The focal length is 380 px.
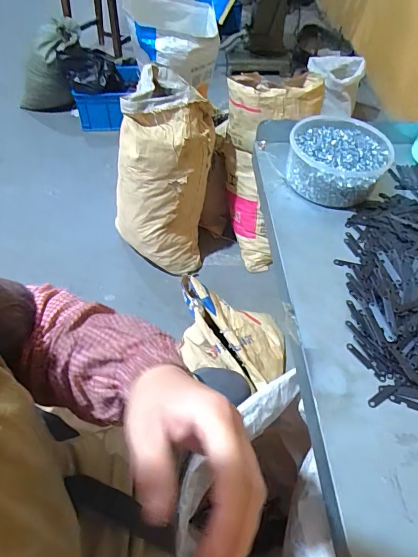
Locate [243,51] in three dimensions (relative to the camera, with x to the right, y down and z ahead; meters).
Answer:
(0.228, -1.484, 2.495)

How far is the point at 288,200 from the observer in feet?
1.889

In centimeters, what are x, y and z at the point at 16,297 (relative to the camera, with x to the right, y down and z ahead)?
(-18.4, 1.8, 36.4)

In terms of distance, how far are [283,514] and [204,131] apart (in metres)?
1.134

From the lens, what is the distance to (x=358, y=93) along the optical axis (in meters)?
2.310

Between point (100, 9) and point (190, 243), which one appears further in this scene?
point (100, 9)

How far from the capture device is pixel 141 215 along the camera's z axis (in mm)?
1312

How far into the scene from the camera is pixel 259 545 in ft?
3.315

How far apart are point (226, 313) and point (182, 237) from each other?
14.67 inches

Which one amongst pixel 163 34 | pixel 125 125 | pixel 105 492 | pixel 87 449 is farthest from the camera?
pixel 163 34

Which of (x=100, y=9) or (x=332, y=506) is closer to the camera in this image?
(x=332, y=506)

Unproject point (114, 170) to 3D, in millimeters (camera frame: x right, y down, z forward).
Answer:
(-457, -521, 1842)

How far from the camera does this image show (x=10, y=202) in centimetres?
197.3

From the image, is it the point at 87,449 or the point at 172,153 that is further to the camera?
the point at 172,153

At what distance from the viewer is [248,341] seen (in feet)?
3.960

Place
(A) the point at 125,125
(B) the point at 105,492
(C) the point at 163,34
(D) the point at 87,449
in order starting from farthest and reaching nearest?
(C) the point at 163,34 → (A) the point at 125,125 → (D) the point at 87,449 → (B) the point at 105,492

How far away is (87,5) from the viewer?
7.616 feet

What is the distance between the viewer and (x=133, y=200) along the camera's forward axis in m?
1.324

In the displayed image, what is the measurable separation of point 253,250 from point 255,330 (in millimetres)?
397

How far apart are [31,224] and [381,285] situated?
6.187 ft

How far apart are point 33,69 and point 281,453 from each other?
207.6cm

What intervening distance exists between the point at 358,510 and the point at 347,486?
0.020 meters

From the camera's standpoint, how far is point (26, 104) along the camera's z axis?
2038 millimetres
